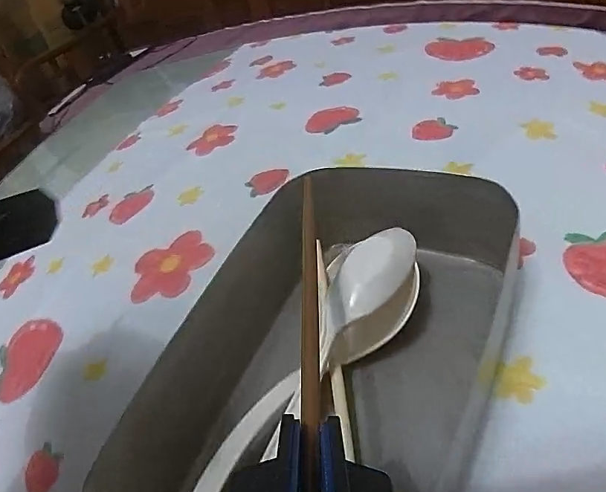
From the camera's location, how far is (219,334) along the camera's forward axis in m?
0.208

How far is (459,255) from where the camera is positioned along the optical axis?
0.234 m

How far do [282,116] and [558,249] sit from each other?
11.91 inches

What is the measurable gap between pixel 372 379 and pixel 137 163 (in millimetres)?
389

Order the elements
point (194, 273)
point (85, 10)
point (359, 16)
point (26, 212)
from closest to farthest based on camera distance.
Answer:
point (26, 212) < point (194, 273) < point (359, 16) < point (85, 10)

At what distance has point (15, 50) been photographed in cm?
155.9

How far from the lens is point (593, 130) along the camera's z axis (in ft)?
0.964

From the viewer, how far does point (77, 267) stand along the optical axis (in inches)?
14.42

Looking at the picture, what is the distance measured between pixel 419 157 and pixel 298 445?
263 mm

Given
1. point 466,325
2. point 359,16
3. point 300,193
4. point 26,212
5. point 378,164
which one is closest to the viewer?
point 26,212

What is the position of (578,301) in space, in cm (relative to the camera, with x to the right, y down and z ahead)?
(13.6, 2.3, 19.7)

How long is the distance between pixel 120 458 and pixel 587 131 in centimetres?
36.4

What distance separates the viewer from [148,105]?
0.653 m

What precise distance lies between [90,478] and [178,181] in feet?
1.011

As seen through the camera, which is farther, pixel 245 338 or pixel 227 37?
pixel 227 37

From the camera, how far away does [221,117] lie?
1.638 ft

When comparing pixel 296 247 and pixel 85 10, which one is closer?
pixel 296 247

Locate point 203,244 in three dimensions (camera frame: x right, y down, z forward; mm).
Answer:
(-71, -2, 326)

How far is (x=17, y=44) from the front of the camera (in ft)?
5.047

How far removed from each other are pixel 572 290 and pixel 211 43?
1.373 metres

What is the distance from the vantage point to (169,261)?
1.062 feet

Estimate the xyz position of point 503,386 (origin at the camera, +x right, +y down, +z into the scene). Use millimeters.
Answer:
(88, 59, 179)

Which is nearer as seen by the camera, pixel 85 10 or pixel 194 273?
pixel 194 273
